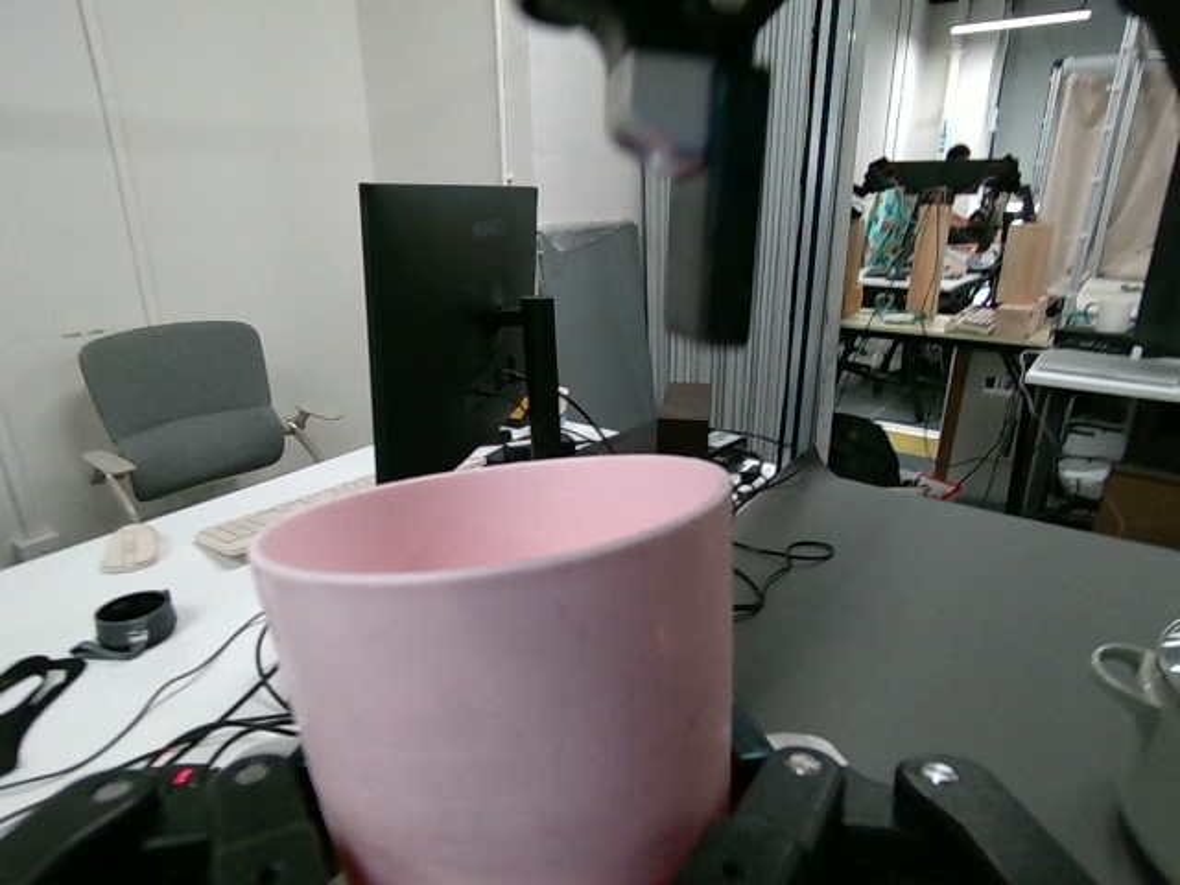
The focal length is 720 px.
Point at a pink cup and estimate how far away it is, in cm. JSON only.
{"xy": [506, 644], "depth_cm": 8.2}
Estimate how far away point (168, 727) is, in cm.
64.4
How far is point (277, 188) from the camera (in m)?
2.218
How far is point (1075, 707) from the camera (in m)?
0.650
